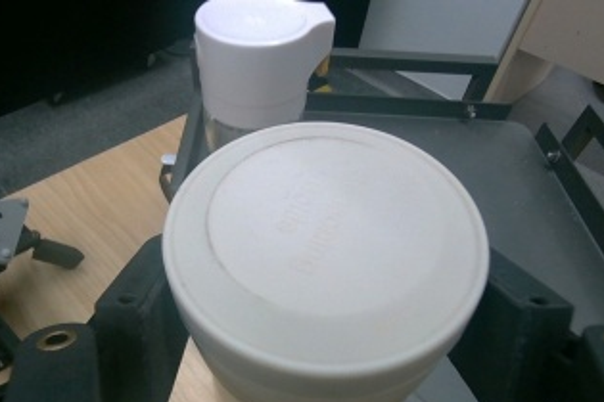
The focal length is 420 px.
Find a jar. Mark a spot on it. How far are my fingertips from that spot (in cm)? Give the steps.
Where the fingertips would meet: pixel (306, 254), depth ≈ 11.2 cm
Jar: pixel (328, 249), depth ≈ 7.2 cm
Ahead = object depth − fingertip depth = 7.2 − 11.2 = -4.0 cm
Right of the fingertips ≈ 0.1 cm
Down from the fingertips ≈ -0.3 cm
Straight-line distance = √(ahead² + right² + down²) = √((-4.0)² + 0.1² + (-0.3)²) = 4.0 cm
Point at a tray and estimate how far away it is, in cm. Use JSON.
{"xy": [530, 163], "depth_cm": 31.4}
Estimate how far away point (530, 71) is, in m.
1.72
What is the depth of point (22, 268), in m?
0.38
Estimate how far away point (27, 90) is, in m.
1.46
